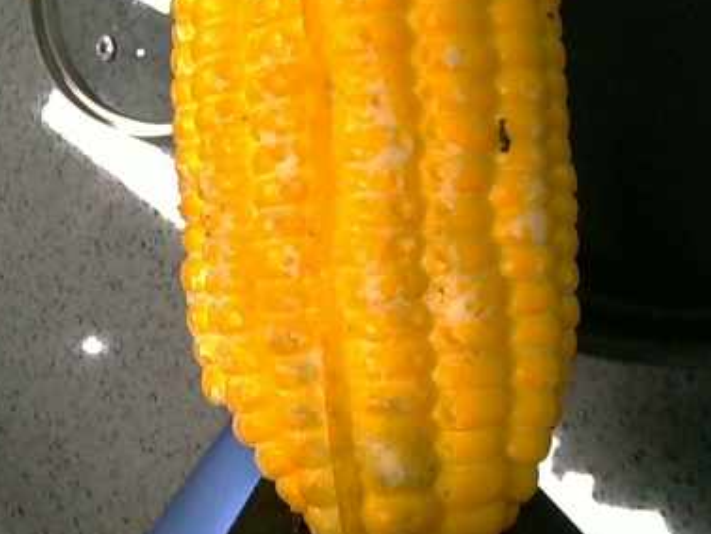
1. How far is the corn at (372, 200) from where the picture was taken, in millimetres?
74
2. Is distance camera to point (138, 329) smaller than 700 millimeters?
yes
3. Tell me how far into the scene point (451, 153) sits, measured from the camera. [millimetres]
75
